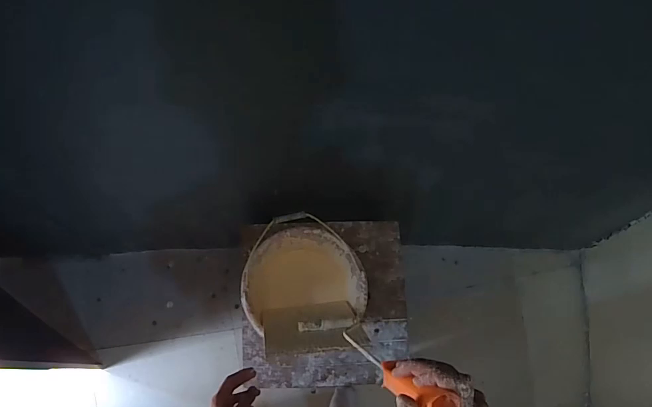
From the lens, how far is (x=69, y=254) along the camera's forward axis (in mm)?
1432

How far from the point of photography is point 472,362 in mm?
1485

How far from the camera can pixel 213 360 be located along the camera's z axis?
1.37 metres

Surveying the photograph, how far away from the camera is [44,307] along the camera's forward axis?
1363 millimetres

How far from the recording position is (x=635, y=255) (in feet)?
6.21

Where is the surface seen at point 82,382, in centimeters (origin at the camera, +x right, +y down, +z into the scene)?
(-92.6, 66.1, 124.7)

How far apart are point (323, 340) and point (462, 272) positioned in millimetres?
1042

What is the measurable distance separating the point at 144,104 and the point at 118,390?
1043 millimetres

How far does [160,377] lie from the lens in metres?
1.29

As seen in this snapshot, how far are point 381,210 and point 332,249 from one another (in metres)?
0.25

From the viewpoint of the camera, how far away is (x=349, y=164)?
995 millimetres

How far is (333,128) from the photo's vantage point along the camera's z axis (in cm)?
88.0

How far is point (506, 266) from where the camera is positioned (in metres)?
1.70

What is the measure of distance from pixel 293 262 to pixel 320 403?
689 mm

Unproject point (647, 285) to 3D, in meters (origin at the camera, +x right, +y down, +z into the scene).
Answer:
(1.901, 0.319, 1.802)

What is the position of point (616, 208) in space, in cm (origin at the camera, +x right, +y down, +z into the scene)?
(108.3, -5.2, 123.9)
